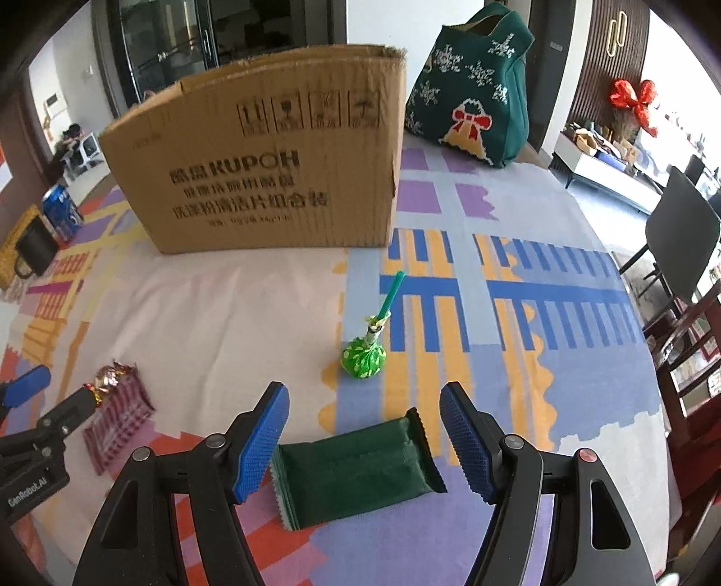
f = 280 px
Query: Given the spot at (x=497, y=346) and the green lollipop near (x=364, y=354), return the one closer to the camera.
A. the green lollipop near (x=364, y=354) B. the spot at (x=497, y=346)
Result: A
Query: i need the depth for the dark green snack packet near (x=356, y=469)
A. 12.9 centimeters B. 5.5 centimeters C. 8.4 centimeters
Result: A
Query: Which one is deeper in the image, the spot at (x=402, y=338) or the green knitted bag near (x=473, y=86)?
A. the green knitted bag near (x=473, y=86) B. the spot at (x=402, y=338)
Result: A
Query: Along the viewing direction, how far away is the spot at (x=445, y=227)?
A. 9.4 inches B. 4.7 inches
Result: A
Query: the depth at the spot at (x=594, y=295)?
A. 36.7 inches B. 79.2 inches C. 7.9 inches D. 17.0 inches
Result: C
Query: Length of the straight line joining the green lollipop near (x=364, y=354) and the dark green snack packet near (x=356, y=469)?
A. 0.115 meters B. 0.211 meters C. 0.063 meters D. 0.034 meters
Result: C
